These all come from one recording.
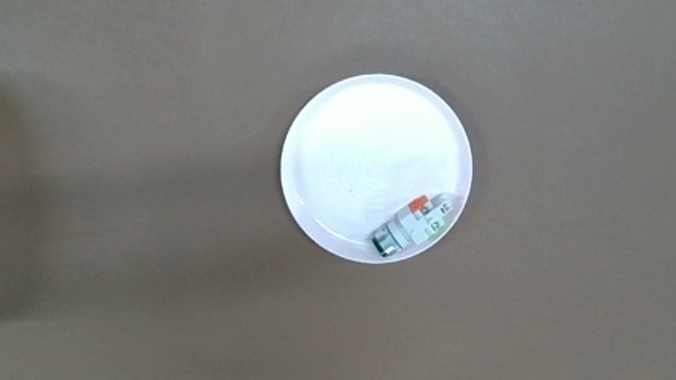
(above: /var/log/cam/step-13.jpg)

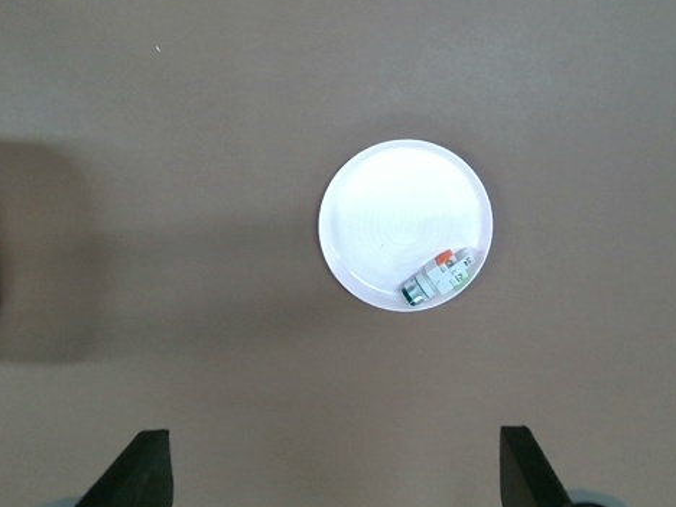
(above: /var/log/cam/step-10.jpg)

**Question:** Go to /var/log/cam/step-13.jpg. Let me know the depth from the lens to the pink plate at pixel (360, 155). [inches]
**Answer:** about 23.9 in

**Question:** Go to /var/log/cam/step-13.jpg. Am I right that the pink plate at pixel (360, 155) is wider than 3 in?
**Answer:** yes

